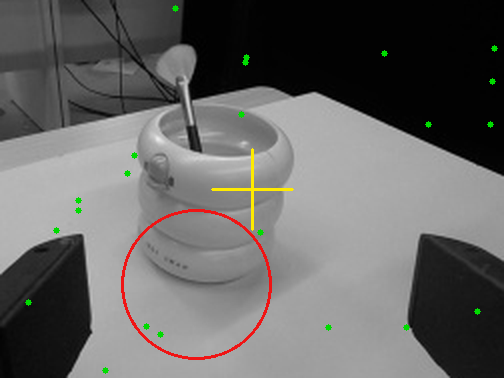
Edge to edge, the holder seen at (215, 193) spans 93 mm.
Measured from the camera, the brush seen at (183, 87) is 288 mm away.
